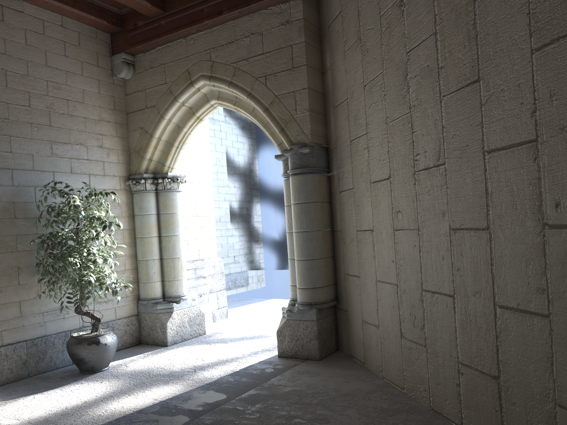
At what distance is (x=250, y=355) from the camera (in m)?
4.29

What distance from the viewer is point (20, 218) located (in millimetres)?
4058

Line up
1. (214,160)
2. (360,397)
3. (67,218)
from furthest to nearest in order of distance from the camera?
1. (214,160)
2. (67,218)
3. (360,397)

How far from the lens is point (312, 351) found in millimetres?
3993

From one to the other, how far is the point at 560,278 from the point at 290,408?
175 cm

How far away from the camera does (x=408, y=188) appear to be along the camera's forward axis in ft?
9.45

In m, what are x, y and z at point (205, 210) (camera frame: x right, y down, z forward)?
(-0.96, -0.31, 6.04)

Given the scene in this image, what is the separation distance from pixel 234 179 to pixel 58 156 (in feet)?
8.76

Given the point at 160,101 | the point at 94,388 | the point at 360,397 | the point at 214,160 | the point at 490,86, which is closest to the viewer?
the point at 490,86

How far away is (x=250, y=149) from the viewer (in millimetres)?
6534

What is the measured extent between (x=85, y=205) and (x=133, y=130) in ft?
3.83

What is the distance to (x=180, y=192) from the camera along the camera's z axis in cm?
512

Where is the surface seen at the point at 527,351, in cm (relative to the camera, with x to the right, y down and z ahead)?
(100, 47, 200)

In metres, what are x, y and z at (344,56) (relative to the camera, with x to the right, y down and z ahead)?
(0.46, -1.35, 3.71)

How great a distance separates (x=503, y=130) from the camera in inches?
81.1

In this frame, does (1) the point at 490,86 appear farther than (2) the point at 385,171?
No

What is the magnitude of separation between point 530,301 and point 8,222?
380cm

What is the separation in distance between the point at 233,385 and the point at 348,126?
2.09 m

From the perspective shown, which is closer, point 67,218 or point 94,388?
point 94,388

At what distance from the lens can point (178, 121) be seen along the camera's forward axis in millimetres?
4871

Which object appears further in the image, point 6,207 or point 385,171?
point 6,207

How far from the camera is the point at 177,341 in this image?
496cm

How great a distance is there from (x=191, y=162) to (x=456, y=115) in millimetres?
4003
